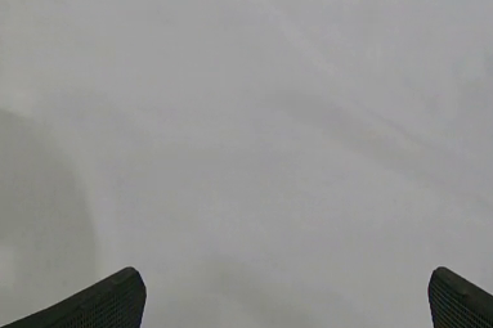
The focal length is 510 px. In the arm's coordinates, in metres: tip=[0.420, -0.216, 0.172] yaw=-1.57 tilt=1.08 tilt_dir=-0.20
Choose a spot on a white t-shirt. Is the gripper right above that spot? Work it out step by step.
White t-shirt: pixel (282, 113)
Where the gripper would land: (200, 291)
Offset right in the image ≈ 0.047 m
Offset up in the image ≈ 0.113 m
Image right, in the arm's axes = (cos(yaw), sin(yaw)) = (cos(-1.57), sin(-1.57)) = (0.001, -1.000)
Image up, in the arm's axes = (-sin(yaw), cos(yaw)) = (1.000, 0.001)
Move = offset right × image right + offset up × image up = 0.047 × (0.001, -1.000) + 0.113 × (1.000, 0.001) = (0.113, -0.047) m
Goal = tip + move = (0.420, -0.216) + (0.113, -0.047) = (0.533, -0.263) m
Length of the move = √(0.113² + (-0.047)²) = 0.122 m
Lined up (within 0.02 m)? 0.122 ≥ 0.02, so no
